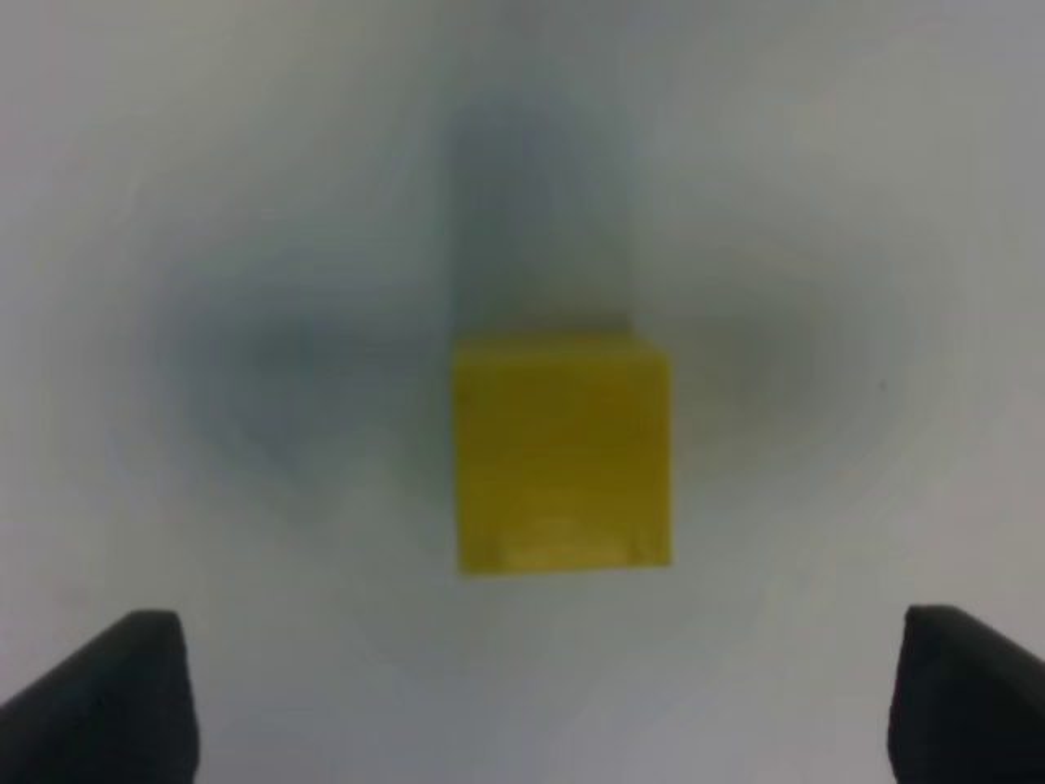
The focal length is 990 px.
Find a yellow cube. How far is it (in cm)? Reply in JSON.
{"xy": [560, 417], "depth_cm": 17.6}
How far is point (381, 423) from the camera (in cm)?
21.3
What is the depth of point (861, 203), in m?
0.210
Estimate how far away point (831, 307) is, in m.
0.213
